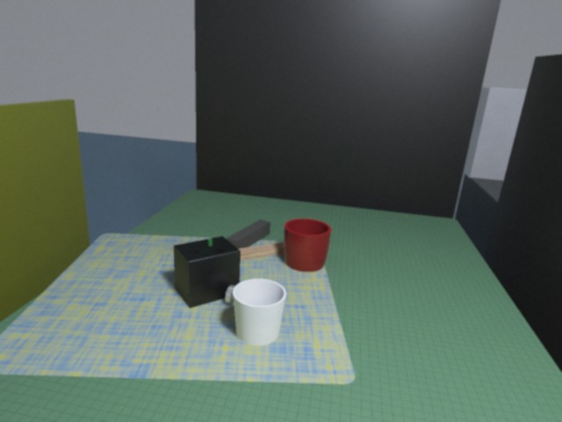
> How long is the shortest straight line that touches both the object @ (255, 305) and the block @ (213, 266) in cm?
5.3
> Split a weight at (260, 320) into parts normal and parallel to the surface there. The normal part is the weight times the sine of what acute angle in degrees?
5
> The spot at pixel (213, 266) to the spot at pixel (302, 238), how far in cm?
15.0
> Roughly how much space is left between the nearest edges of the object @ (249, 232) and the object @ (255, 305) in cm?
18.0
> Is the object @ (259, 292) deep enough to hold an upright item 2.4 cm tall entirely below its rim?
yes
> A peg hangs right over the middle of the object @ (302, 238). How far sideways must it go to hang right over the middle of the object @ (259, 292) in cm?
19.8
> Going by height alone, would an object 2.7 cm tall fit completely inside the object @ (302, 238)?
yes
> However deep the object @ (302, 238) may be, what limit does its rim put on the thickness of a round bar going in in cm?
6.5
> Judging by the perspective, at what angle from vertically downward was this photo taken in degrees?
70
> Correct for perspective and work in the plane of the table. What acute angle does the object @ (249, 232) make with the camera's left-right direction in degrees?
61
